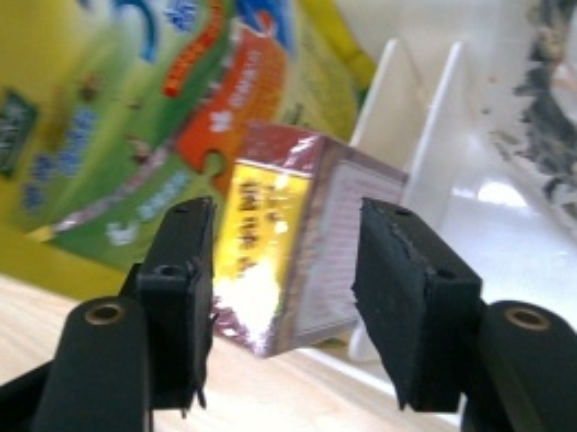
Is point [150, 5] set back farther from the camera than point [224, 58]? nope
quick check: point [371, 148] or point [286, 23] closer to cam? point [286, 23]
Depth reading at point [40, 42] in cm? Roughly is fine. 9 cm
